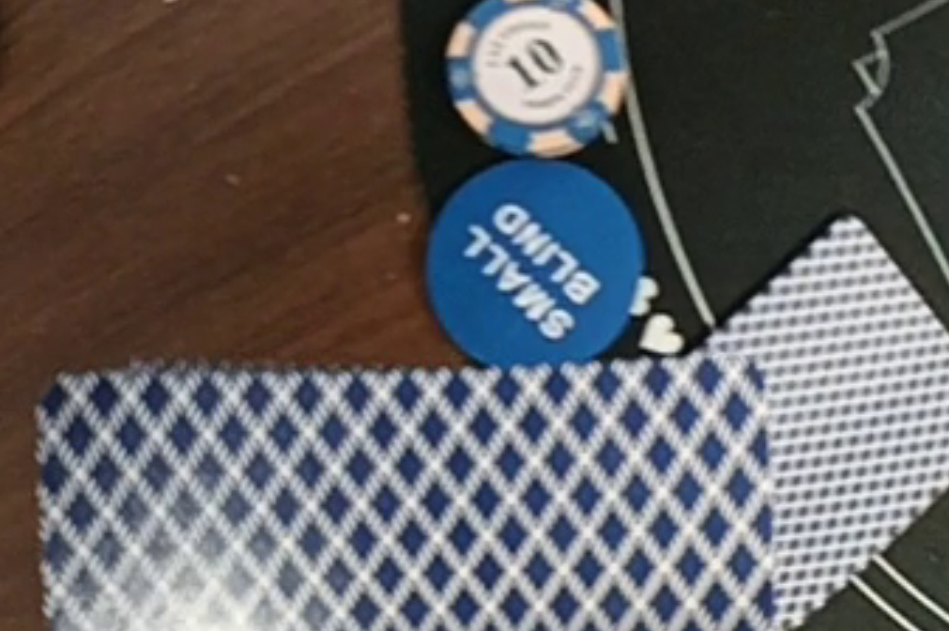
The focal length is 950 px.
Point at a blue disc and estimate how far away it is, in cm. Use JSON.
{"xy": [536, 252], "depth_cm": 21.0}
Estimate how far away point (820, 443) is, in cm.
19.4
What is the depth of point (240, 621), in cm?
7.1
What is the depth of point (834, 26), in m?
0.21
